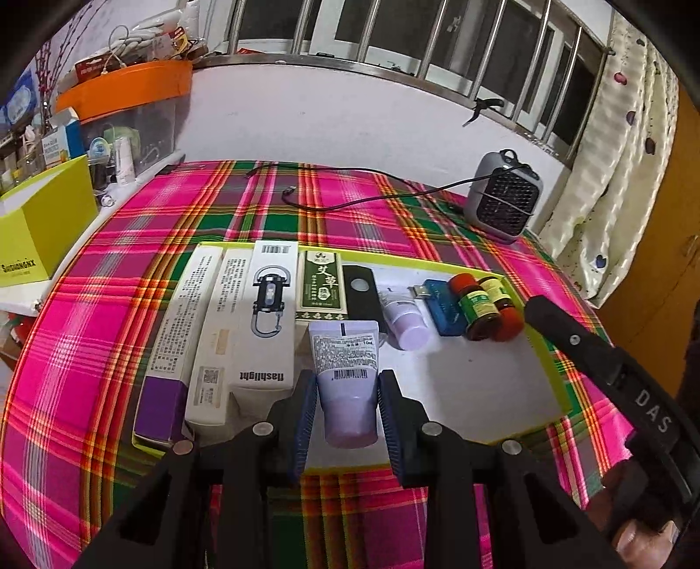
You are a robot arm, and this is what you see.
### Of the spot at pixel (302, 244) and the spot at pixel (381, 332), is the latter farther from the camera? Answer in JSON.
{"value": false}

### Of the spot at pixel (310, 152) and the spot at pixel (366, 360), is the latter farther from the camera? Answer in JSON.
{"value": false}

### Of the spot at pixel (379, 168) and the spot at pixel (232, 427), is the latter farther from the camera? Answer in JSON.
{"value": false}

### How far off is the spot at pixel (300, 319) from the spot at pixel (366, 360)? Give it in cm. Answer in JSON.
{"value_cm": 4.7}

### Length of the straight line joining the spot at pixel (302, 244) and the spot at pixel (381, 332)? Give it in cm. Answer in JSON.
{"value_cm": 13.7}

